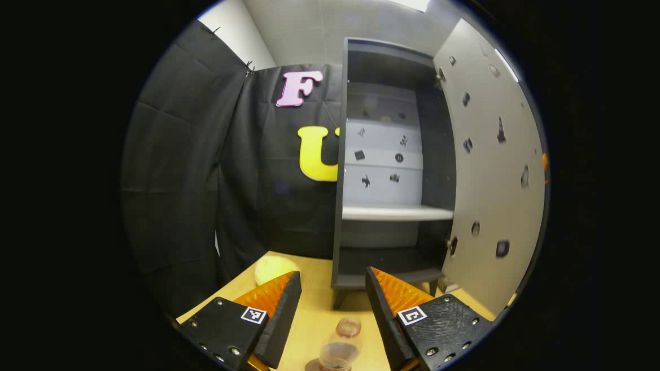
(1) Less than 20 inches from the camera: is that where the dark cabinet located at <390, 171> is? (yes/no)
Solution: No.
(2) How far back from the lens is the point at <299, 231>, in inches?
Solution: 34.5 inches.
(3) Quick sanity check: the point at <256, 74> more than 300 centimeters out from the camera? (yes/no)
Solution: No.
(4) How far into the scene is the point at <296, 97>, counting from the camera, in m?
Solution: 0.972 meters.
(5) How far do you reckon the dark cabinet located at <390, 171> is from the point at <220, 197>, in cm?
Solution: 96.1 centimeters.
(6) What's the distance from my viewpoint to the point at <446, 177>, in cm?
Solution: 46.8 centimeters.
